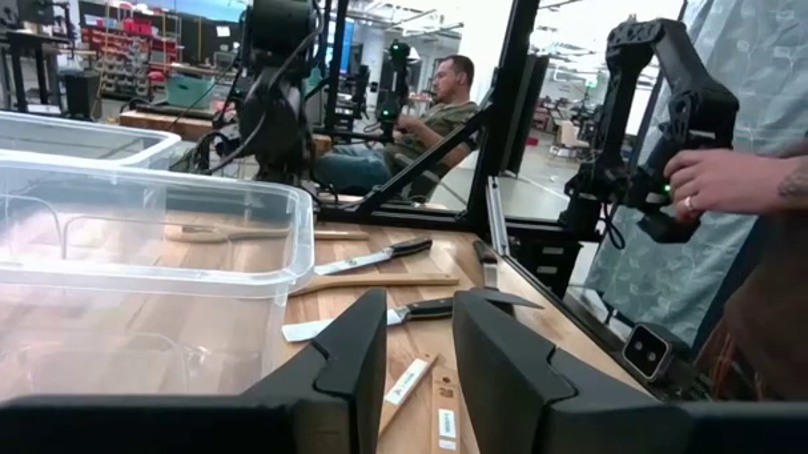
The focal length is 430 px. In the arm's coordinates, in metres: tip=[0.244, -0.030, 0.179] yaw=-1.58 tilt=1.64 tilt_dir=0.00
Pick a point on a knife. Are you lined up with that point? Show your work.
Knife: pixel (433, 313)
Going straight down, the gripper lands at: (407, 411)
Error right in the image ≈ 0.072 m
Error up in the image ≈ 0.372 m
Image right, in the arm's axes = (cos(yaw), sin(yaw)) = (cos(-1.58), sin(-1.58)) = (-0.009, -1.000)
Image up, in the arm's axes = (-sin(yaw), cos(yaw)) = (1.000, -0.009)
Move = error right · image right + error up · image up = 0.072 · (-0.009, -1.000) + 0.372 · (1.000, -0.009) = (0.371, -0.075) m
Goal = tip + move = (0.244, -0.030) + (0.371, -0.075) = (0.615, -0.105) m
Distance to move = √(0.371² + (-0.075)²) = 0.379 m
Lined up (within 0.02 m)? 0.379 ≥ 0.02, so no
